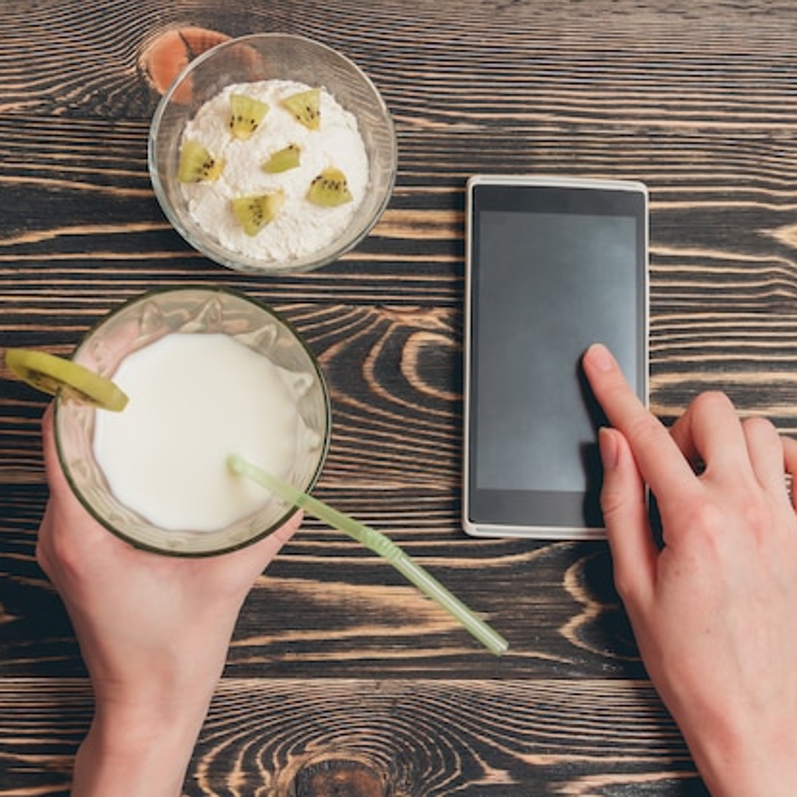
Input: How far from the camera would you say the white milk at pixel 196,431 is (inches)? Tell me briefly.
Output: Close to 20.1 inches.
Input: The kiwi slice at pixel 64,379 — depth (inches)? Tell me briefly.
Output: Roughly 18.5 inches.
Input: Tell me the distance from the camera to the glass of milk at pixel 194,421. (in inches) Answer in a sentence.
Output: It's 20.1 inches away.
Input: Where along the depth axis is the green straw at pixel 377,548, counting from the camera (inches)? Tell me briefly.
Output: Maybe 19.1 inches.
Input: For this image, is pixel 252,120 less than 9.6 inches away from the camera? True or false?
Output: False
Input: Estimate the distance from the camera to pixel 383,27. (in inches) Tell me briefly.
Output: Looks like 23.9 inches.
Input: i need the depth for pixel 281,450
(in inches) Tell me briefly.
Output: Roughly 20.4 inches from the viewpoint.
